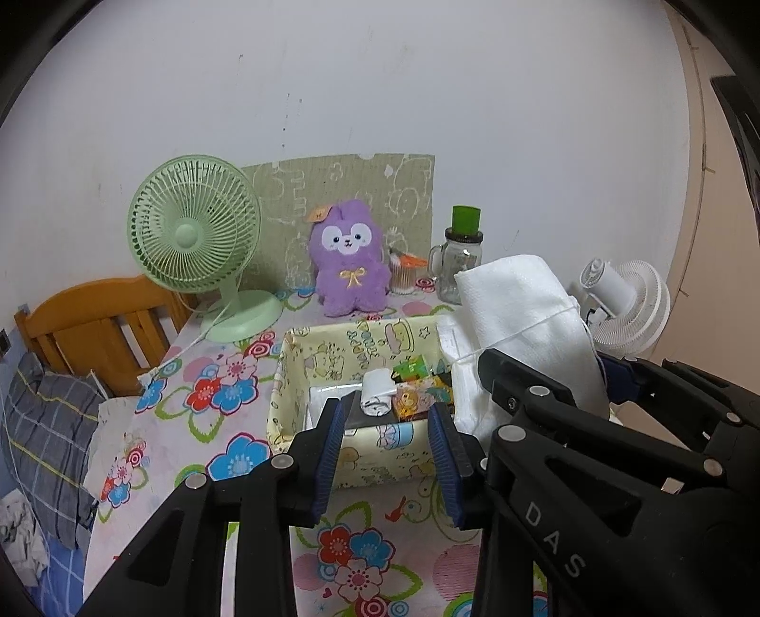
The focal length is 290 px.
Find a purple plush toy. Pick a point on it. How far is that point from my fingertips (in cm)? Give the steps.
Where the fingertips would meet: at (382, 408), depth ≈ 13.1 cm
Purple plush toy: at (344, 245), depth ≈ 50.4 cm
Forward = object depth - fingertip depth = 50.4 - 13.1 = 37.3 cm
Right of the fingertips ≈ -6.9 cm
Down from the fingertips ≈ -19.0 cm
Total distance = sqrt(forward^2 + right^2 + down^2) = sqrt(37.3^2 + (-6.9)^2 + (-19.0)^2) = 42.4 cm
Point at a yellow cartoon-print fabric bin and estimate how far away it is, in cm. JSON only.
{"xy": [336, 354], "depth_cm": 34.5}
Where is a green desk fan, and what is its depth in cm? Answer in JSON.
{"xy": [194, 226], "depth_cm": 31.6}
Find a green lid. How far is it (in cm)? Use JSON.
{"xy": [465, 217], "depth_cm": 48.0}
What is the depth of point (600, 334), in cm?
63.9
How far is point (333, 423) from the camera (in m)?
0.099
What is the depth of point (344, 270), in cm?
50.3
